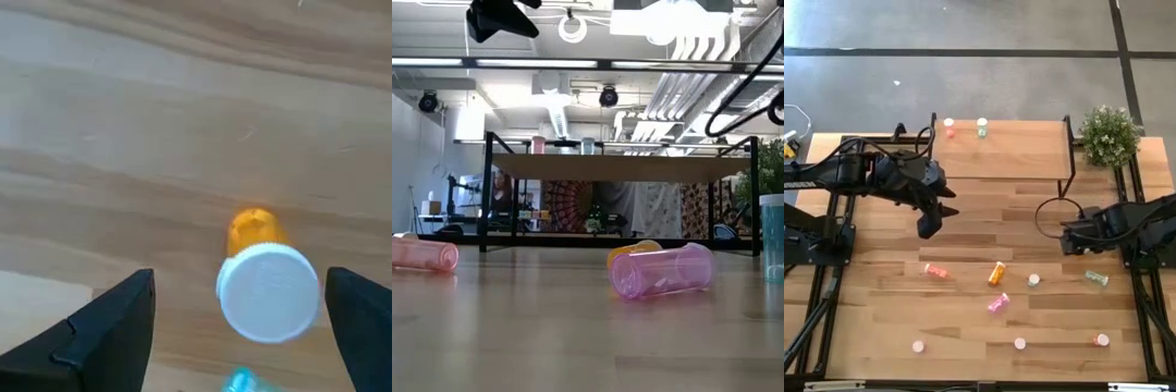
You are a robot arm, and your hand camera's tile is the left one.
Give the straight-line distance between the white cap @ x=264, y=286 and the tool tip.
6 millimeters.
